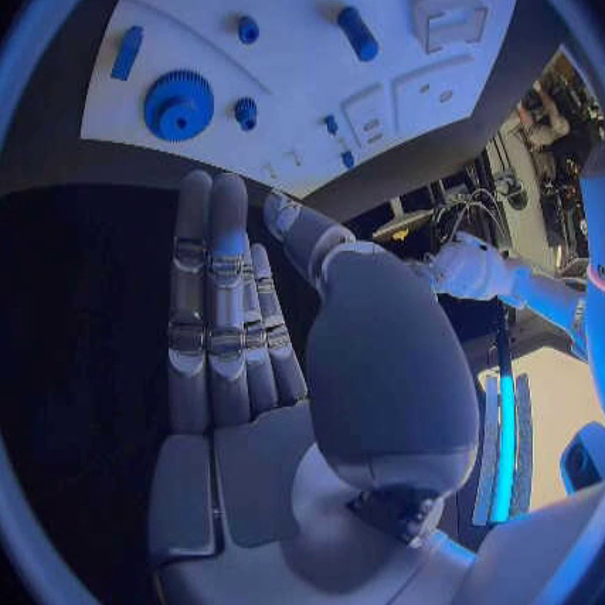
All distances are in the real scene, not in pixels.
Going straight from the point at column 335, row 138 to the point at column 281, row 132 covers 0.089 m.
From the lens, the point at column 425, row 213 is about 1.260 m away.
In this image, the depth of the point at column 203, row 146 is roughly 0.171 m.
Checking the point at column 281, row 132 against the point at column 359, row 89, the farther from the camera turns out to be the point at column 281, row 132.
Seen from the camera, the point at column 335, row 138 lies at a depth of 0.239 m.
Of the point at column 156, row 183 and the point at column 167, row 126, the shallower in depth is the point at column 167, row 126.
